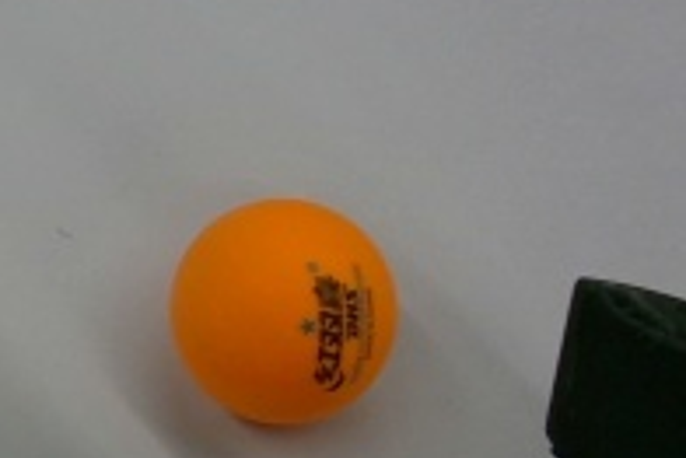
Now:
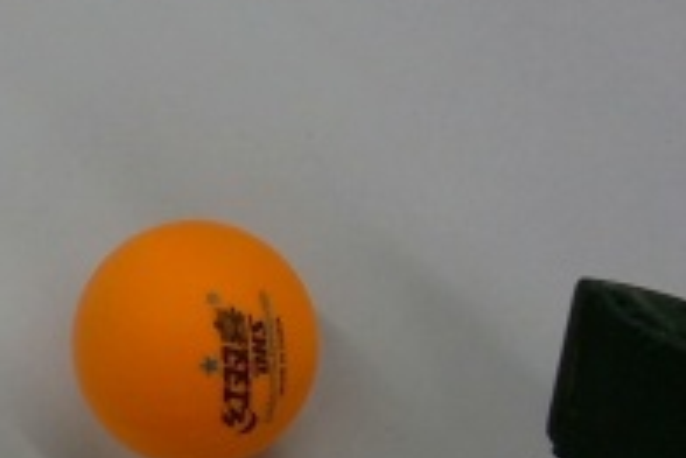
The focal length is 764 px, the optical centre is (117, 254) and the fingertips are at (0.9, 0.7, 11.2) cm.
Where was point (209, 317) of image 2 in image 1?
[309, 283]
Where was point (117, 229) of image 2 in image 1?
[209, 206]
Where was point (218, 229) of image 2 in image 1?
[312, 207]
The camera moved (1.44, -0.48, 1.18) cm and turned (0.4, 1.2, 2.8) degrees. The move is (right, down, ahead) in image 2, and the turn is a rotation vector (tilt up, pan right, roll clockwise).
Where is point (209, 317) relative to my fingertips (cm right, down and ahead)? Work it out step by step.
Same point in image 1: (309, 283)
Lens distortion: small
Without the rotation = (309, 283) rotated by (-0.4, -1.2, -2.8) degrees = (293, 279)
Disparity in x = 293 - 209 = 84 px
Pixels from centre = 293 - 117 = 176 px
Depth = (focal length × move right - pixels from centre × move ahead) / disparity = (764 × 1.44 - 176 × 1.18) / 84 = (1100.16 - 207.68) / 84 = 892.48 / 84 = 10.6 cm
Right of the camera = (x - centre x) × depth / focal length = (209 - 117) × 10.6 / 764 = 1.3 cm
Down from the camera = (y - centre y) × depth / focal length = (317 - 254) × 10.6 / 764 = 0.9 cm
From the fingertips = (right, down, depth) - fingertips = (1.3, 0.9, 10.6) - (0.9, 0.7, 11.2) = (0.4, 0.2, -0.6) cm
Between the fingers? yes
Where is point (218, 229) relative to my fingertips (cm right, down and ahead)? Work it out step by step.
Same point in image 1: (312, 207)
Lens distortion: small
Without the rotation = (312, 207) rotated by (-0.4, -1.2, -2.8) degrees = (293, 204)
Disparity in x = 293 - 218 = 75 px
Pixels from centre = 293 - 117 = 176 px
Depth = (focal length × move right - pixels from centre × move ahead) / disparity = (764 × 1.44 - 176 × 1.18) / 75 = (1100.16 - 207.68) / 75 = 892.48 / 75 = 11.9 cm
Right of the camera = (x - centre x) × depth / focal length = (218 - 117) × 11.9 / 764 = 1.6 cm
Down from the camera = (y - centre y) × depth / focal length = (229 - 254) × 11.9 / 764 = -0.4 cm
From the fingertips = (right, down, depth) - fingertips = (1.6, -0.4, 11.9) - (0.9, 0.7, 11.2) = (0.7, -1.1, 0.7) cm
Between the fingers? maybe
